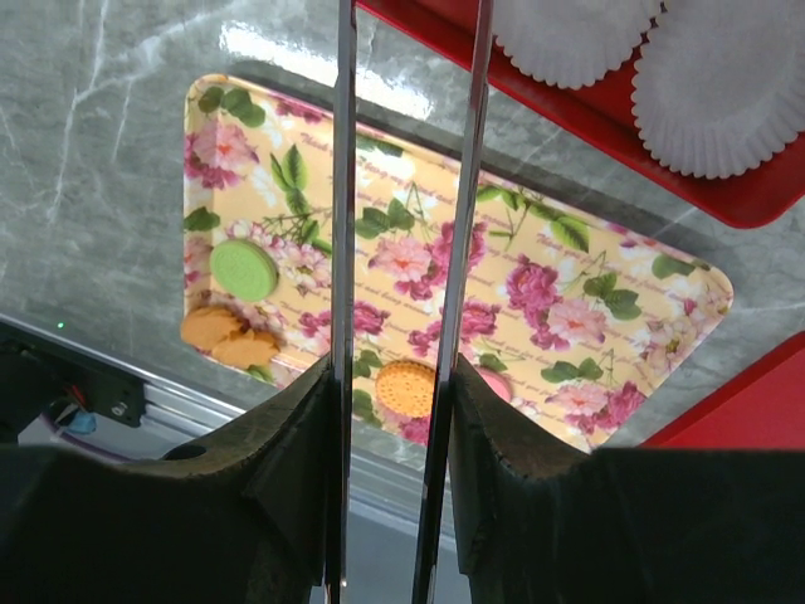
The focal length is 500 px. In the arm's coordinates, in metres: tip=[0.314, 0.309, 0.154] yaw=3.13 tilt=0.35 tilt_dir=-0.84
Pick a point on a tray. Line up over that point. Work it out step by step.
Tray: at (585, 311)
Spot straight below the gripper: (466, 187)
Gap right in the image: about 0.072 m
Gap up in the image: about -0.068 m
Image right, in the arm's axes = (cos(yaw), sin(yaw)) = (cos(3.13), sin(3.13)) = (-1.000, 0.012)
Image up, in the arm's axes = (-sin(yaw), cos(yaw)) = (-0.012, -1.000)
Move = gap right * image right + gap up * image up = 0.072 * (-1.000, 0.012) + (-0.068) * (-0.012, -1.000) = (-0.071, 0.069) m
New position = tip + move = (0.314, 0.309) + (-0.071, 0.069) = (0.243, 0.378) m
Distance to move = sqrt((-0.071)^2 + 0.069^2) = 0.099 m
Lined up before the move (within 0.02 m)? 0.099 >= 0.02, so no
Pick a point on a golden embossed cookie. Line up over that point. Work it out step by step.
Golden embossed cookie: at (242, 351)
Spot straight below the gripper: (466, 187)
Gap right in the image: about -0.149 m
Gap up in the image: about -0.128 m
Image right, in the arm's axes = (cos(yaw), sin(yaw)) = (cos(3.13), sin(3.13)) = (-1.000, 0.012)
Image up, in the arm's axes = (-sin(yaw), cos(yaw)) = (-0.012, -1.000)
Move = gap right * image right + gap up * image up = -0.149 * (-1.000, 0.012) + (-0.128) * (-0.012, -1.000) = (0.151, 0.126) m
New position = tip + move = (0.314, 0.309) + (0.151, 0.126) = (0.465, 0.435) m
Distance to move = sqrt(0.151^2 + 0.126^2) = 0.197 m
Lined up before the move (within 0.02 m)? 0.197 >= 0.02, so no
